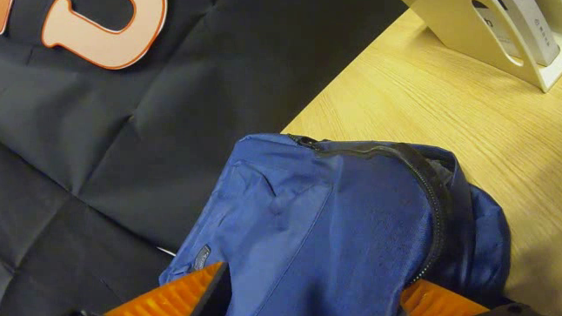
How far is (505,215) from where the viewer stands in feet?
0.508

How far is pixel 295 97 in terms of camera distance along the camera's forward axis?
645 millimetres

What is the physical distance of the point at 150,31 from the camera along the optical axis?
472 millimetres

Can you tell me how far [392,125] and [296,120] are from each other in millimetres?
327

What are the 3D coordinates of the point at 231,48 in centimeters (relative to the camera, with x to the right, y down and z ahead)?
(-10.5, -26.1, 53.9)

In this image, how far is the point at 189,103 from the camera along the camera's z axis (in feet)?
1.994

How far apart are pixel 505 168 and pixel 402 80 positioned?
25.5 cm

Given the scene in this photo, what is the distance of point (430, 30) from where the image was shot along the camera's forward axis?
39.3 centimetres

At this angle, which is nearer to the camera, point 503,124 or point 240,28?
point 503,124

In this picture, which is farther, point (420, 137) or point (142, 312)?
point (420, 137)

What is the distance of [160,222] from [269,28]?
24.35 inches

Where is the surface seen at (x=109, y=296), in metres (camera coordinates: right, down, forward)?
(-0.409, 0.375, 0.491)

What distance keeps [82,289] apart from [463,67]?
0.877m

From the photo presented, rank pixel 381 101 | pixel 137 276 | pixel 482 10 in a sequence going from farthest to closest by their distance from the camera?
pixel 137 276
pixel 381 101
pixel 482 10

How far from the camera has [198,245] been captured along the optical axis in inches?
13.60

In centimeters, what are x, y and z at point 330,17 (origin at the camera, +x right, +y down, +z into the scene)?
(10.4, -33.9, 51.9)

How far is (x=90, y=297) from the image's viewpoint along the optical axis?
0.462 meters

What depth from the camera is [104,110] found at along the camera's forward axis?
56.1cm

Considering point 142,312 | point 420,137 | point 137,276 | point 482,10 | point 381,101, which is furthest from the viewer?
point 137,276

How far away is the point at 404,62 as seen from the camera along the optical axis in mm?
410

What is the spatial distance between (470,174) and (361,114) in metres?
0.243

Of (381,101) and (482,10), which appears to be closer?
(482,10)

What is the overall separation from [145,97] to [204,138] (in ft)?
0.613
